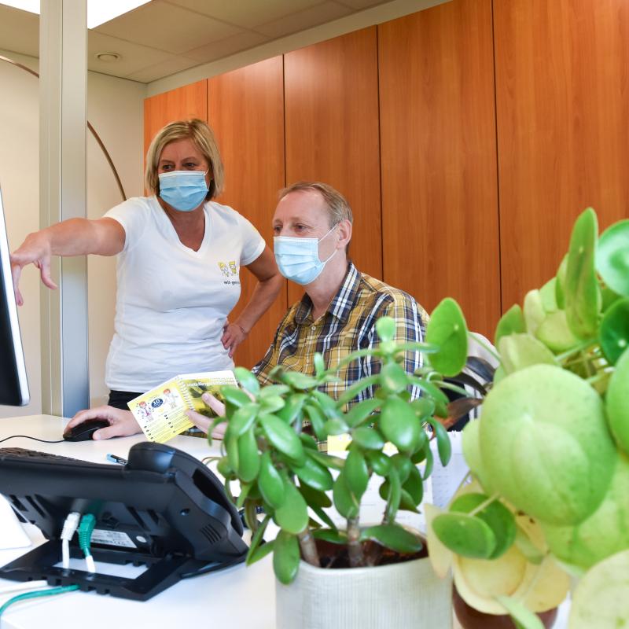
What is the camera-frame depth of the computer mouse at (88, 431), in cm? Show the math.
Opposite edges: (65, 441), (107, 421)
Physical size across the view ≈ 11.4 cm
Size in pixels = √((107 - 65)² + (441 - 421)²) = 47 px
Focal length ≈ 680 px
Distance = focal length · physical size / size in pixels = 680 · 11.4 / 47 = 164.9 cm
